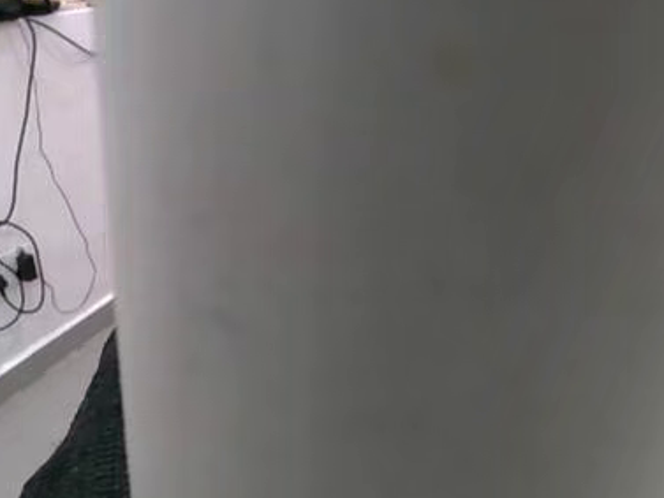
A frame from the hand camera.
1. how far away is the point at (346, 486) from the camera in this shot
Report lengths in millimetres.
68 millimetres
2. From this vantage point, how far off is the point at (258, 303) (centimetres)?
6.3 centimetres
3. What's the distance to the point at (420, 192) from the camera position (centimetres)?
5.8 centimetres
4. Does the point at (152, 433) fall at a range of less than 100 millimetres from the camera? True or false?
true
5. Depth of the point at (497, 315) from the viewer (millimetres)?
61 millimetres
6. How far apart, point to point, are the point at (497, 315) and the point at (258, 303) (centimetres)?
2.0 centimetres
